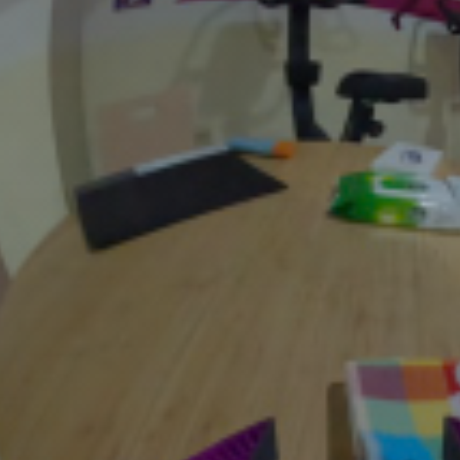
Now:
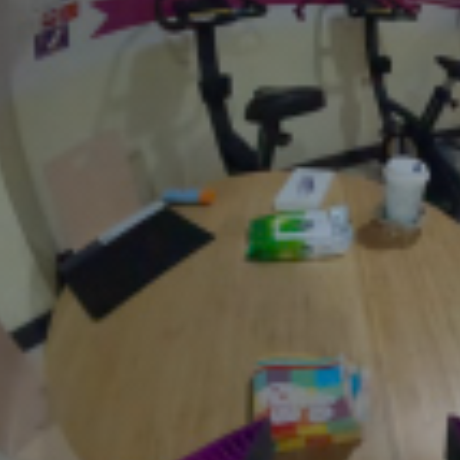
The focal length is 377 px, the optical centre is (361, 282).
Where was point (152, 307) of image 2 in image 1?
[178, 247]
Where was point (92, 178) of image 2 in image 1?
[150, 136]
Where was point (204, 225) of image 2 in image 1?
[275, 174]
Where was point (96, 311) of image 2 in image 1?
[98, 241]
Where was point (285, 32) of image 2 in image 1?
[380, 39]
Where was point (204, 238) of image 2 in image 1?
[272, 186]
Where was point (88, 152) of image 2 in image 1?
[150, 107]
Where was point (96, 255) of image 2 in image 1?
[124, 184]
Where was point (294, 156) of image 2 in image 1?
hidden
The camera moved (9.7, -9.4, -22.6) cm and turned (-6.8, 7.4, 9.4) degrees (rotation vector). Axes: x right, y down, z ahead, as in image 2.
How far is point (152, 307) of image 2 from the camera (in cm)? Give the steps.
In image 1: (178, 247)
Lens distortion: too large to triangulate
Depth by eye ≈ 60.7 cm
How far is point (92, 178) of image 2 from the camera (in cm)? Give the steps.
In image 1: (150, 136)
Lens distortion: too large to triangulate
Depth by eye ≈ 121.4 cm
